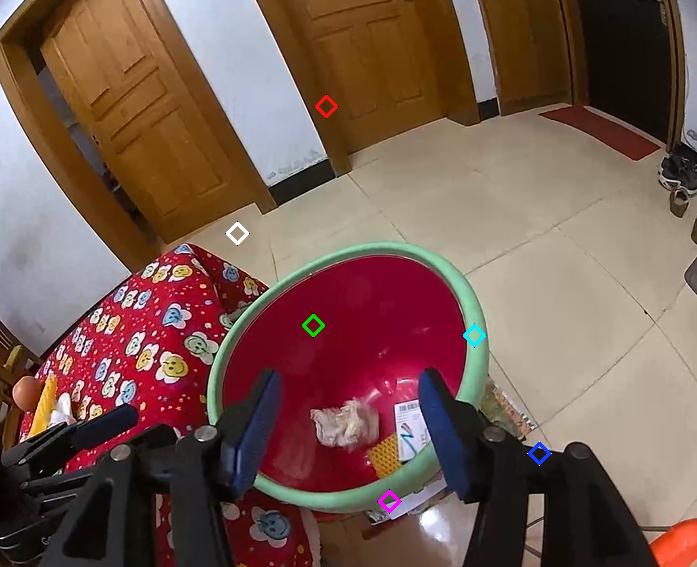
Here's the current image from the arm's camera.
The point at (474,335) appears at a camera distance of 19 centimetres.
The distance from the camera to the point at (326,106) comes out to 138 centimetres.
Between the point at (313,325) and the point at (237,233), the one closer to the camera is the point at (313,325).
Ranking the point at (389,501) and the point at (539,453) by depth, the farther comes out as the point at (389,501).
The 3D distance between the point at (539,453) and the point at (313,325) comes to 31 centimetres.
